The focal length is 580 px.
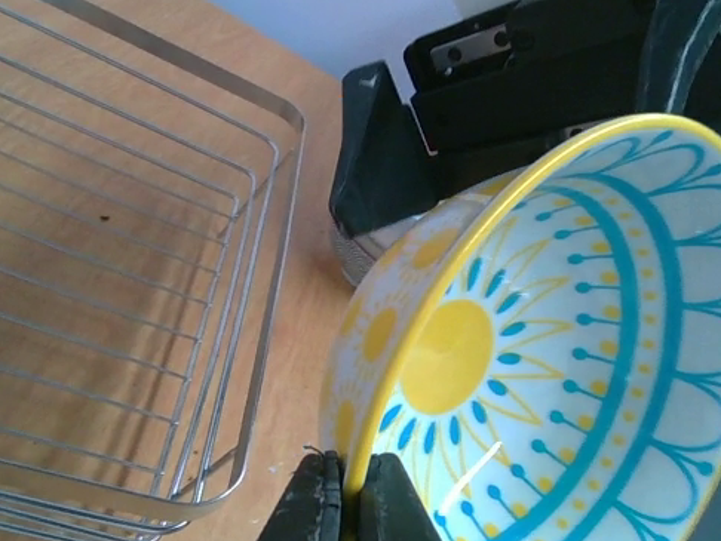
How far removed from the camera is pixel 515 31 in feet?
0.673

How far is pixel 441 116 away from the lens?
240 mm

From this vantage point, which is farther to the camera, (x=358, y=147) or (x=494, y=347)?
(x=358, y=147)

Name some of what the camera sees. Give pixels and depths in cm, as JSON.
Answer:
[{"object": "bowl", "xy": [573, 377], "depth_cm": 16.6}]

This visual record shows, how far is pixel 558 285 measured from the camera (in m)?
0.160

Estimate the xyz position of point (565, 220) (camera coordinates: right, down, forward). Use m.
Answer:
(0.052, -0.013, 0.147)

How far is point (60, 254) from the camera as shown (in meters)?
0.368

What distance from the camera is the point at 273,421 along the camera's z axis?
1.201 feet

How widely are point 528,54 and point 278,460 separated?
0.862 ft

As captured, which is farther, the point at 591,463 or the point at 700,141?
the point at 591,463

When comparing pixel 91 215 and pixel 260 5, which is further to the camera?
pixel 260 5

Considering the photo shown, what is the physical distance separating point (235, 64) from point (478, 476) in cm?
60.8

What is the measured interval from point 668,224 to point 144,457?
27.7 centimetres

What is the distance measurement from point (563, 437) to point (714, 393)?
1.58 inches

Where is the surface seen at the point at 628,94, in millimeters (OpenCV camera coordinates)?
(91, -60, 201)

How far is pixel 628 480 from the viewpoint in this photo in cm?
15.7

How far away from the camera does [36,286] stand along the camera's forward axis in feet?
1.126

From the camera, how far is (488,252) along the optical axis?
0.147 meters
